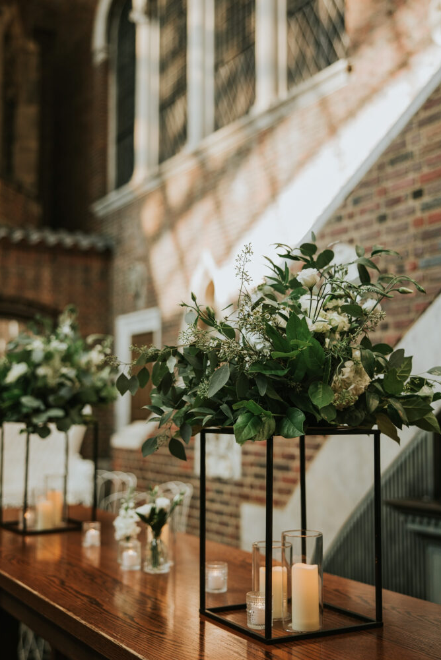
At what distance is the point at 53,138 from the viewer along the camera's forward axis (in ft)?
37.8

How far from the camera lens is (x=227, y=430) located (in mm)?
1744

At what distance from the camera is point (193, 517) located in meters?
6.62

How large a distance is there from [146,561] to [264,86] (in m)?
5.11

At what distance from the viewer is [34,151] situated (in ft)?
34.9

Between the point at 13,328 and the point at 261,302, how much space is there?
10760 millimetres

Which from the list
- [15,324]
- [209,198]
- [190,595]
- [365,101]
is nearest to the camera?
[190,595]

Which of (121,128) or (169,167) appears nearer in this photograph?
(169,167)

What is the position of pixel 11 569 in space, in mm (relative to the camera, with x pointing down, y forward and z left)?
(758, 2350, 661)

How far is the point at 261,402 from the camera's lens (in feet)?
5.31

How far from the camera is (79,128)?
10.7m

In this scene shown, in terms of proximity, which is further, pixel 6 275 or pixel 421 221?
pixel 6 275

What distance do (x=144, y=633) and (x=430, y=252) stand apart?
3142mm

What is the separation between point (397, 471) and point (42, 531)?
6.68 feet

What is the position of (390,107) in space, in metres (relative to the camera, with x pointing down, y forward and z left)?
(-1.46, 4.88, -1.12)

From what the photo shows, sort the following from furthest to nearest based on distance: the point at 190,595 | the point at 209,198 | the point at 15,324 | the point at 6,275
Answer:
the point at 15,324 > the point at 6,275 > the point at 209,198 > the point at 190,595

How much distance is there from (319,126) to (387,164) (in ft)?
4.00

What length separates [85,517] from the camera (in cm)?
340

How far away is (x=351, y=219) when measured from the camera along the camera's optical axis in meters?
4.88

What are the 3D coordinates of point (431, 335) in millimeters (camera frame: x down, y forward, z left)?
(29, 4066, -1154)

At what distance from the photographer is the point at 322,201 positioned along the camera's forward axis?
5.33 m

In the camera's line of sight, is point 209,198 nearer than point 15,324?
Yes

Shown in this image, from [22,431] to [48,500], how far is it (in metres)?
0.33
